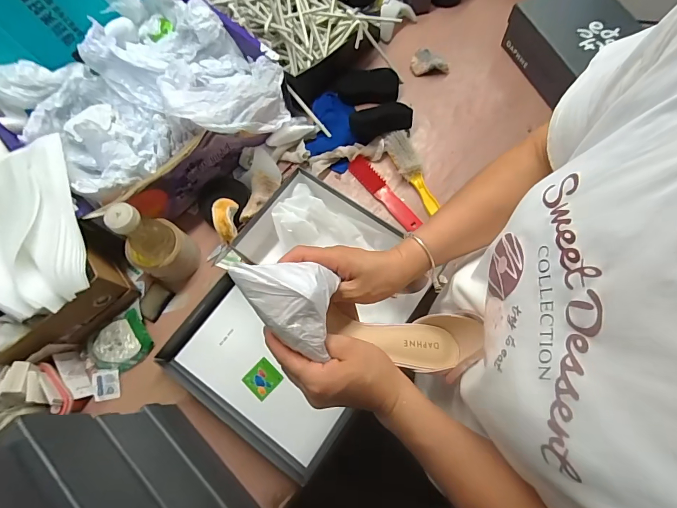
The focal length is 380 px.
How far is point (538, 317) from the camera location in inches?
10.11

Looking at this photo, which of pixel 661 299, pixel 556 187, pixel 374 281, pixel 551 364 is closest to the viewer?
pixel 661 299

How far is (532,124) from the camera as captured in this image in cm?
73.0

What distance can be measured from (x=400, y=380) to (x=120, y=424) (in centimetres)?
36.7

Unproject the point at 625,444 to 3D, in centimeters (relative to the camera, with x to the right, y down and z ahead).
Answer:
(14.8, 9.8, 18.7)

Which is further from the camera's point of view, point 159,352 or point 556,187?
point 159,352

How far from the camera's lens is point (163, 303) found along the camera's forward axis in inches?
26.69

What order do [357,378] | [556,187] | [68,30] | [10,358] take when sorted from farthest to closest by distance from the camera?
[68,30]
[10,358]
[357,378]
[556,187]

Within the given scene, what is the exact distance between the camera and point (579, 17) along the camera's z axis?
2.243ft

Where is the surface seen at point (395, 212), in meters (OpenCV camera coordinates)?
(0.107, -0.076, 0.701)

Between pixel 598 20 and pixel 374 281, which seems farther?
pixel 598 20

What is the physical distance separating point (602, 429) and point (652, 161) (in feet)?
0.499

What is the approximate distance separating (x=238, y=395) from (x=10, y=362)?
32.3 centimetres

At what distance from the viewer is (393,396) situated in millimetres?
350

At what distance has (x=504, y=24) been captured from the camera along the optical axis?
0.810 metres

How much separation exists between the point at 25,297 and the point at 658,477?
69.3cm

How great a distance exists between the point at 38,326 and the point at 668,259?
0.733 meters

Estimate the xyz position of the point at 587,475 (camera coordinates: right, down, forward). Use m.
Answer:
(0.138, 0.122, 0.203)

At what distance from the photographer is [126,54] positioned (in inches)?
24.95

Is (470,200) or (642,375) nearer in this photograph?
(642,375)

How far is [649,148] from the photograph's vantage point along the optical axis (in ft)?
0.696

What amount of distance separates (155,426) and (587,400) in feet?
1.681

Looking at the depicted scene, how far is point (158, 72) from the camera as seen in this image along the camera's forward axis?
0.653 metres
